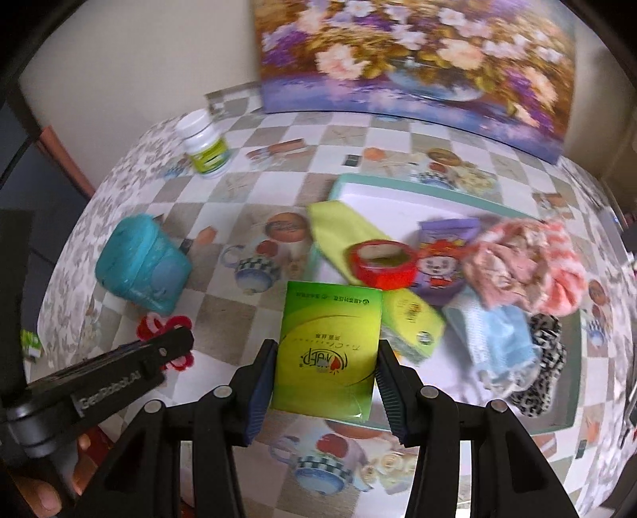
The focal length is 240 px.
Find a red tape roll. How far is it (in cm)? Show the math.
Pixel: (382, 262)
Endpoints: (348, 265), (417, 265)
Span in the image = 417 - 348 = 69 px
Physical span: about 5.6 cm
Depth = focal length * physical span / span in the image = 240 * 5.6 / 69 = 19.5 cm
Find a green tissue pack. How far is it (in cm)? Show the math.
Pixel: (328, 351)
Endpoints: (278, 345), (377, 357)
Span in the image = sqrt((377 - 278)^2 + (357 - 345)^2) = 100 px
Physical span: about 4.5 cm
Depth = focal length * physical span / span in the image = 240 * 4.5 / 100 = 10.8 cm
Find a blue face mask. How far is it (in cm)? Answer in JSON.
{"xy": [497, 339], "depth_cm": 14.7}
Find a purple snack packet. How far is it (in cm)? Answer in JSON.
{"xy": [442, 259], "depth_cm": 18.4}
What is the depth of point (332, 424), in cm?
17.9
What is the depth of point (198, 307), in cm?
23.8
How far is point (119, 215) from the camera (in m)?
0.338
